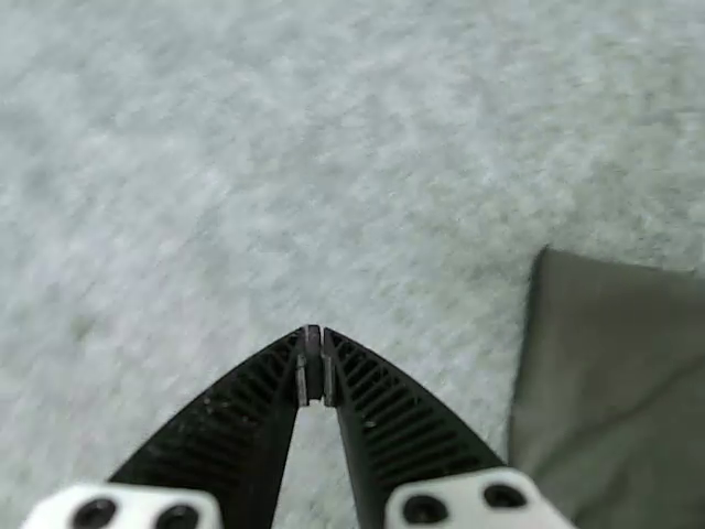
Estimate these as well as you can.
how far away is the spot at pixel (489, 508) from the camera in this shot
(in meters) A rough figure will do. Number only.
0.07

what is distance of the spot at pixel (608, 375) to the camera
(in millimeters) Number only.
222

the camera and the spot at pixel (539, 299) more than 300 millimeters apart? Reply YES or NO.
NO

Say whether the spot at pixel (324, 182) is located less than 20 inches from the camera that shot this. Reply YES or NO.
YES

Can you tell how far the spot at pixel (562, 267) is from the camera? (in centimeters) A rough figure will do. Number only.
22

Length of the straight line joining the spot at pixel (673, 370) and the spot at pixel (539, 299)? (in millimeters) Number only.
64

